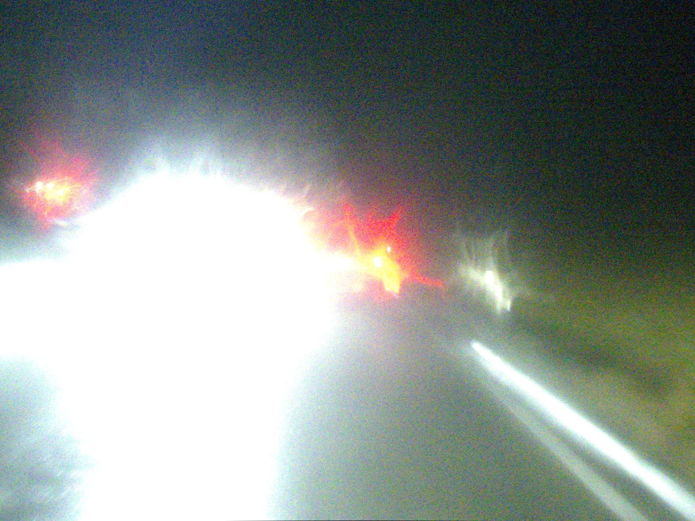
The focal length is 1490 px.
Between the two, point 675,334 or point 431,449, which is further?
point 675,334

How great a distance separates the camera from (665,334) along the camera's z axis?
1628 cm

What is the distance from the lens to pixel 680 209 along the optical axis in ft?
81.6

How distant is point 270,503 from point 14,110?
3674 cm

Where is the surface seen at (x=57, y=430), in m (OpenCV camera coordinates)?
(-2.26, 1.32, 11.60)

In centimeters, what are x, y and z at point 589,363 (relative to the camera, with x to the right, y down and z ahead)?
(270, 114, 1665)

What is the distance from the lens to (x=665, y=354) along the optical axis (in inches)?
601

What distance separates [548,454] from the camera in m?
10.6

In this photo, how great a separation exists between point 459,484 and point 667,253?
14.5 metres

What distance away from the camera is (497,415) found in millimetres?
12610

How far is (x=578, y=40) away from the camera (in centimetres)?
4776

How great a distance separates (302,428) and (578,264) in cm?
1710

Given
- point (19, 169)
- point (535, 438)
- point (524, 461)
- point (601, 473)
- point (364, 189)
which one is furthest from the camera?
point (19, 169)

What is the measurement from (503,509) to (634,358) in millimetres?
7707

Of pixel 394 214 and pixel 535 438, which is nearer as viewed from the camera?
pixel 535 438

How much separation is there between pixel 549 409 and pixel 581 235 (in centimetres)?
2026

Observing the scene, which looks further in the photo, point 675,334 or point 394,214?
point 394,214

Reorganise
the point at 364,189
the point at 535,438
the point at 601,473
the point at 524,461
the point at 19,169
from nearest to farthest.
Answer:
the point at 601,473
the point at 524,461
the point at 535,438
the point at 364,189
the point at 19,169

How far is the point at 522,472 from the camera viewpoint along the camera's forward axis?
9.64 metres

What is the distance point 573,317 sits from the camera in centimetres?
2130

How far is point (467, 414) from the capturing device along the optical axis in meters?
12.5

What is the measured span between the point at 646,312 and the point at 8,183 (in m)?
28.4

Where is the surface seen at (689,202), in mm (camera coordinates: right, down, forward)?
(5149, -864, 22391)
